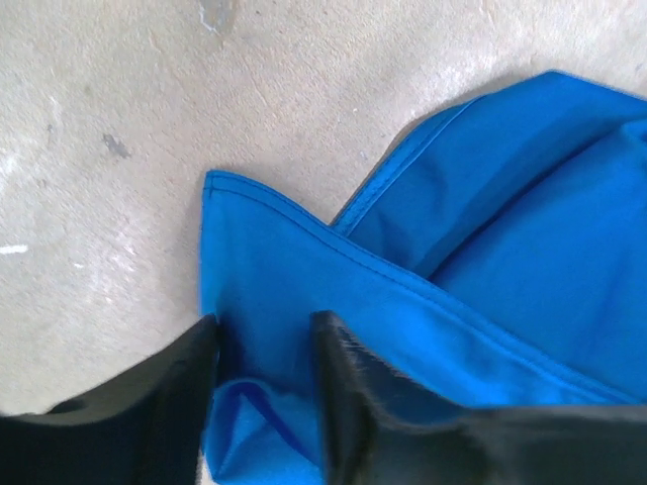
- What's the distance to pixel (631, 45) from the camera position? Answer in a sentence.
- The camera sees pixel (631, 45) at a depth of 7.4 inches.
- Estimate the depth separation of pixel (514, 360) relative to pixel (109, 393). Answer in a sentence.
- Behind pixel (109, 393), at a greater camera distance, sits pixel (514, 360), by 4.7 inches.
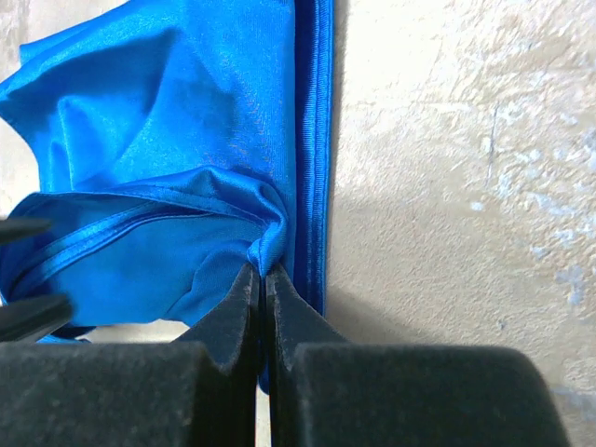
- What's the distance to pixel (100, 74) from the camera position? Answer in a sentence.
- The camera sees pixel (100, 74) at a depth of 6.8 inches.
- Estimate the depth separation of pixel (215, 271) relative to pixel (534, 291). Answer in a sentence.
- Behind pixel (534, 291), at a greater camera distance, sits pixel (215, 271), by 2.0 inches.
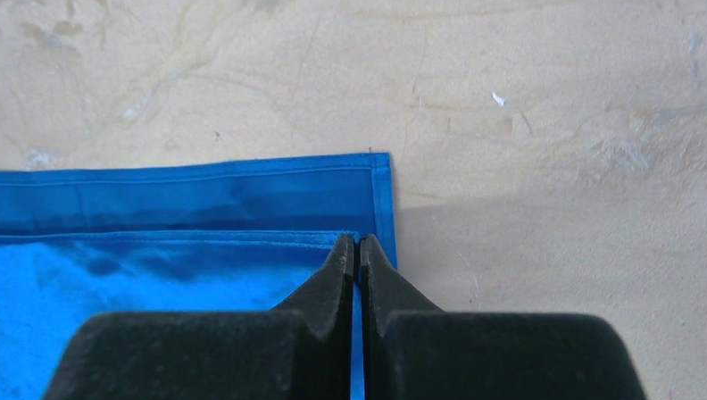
- What's the distance to pixel (106, 12) from the camera position? Answer in a sentence.
- The camera sees pixel (106, 12) at a depth of 8.8 inches.
- Estimate the depth separation of pixel (39, 70) relative to pixel (455, 372). Answer in a sentence.
- Behind pixel (455, 372), at a greater camera distance, sits pixel (39, 70), by 7.8 inches.
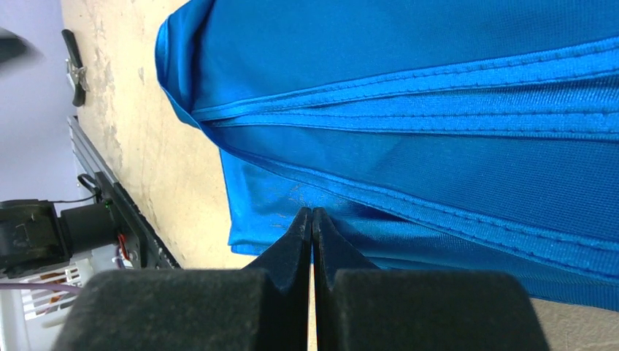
- What's the distance to pixel (321, 39) from the camera position? Answer in a sentence.
- The camera sees pixel (321, 39) at a depth of 5.5 inches.
- Estimate the depth separation of pixel (350, 54) relative to pixel (444, 44). Answer in a sentence.
- Behind pixel (444, 44), at a greater camera distance, sits pixel (350, 54), by 1.0 inches.
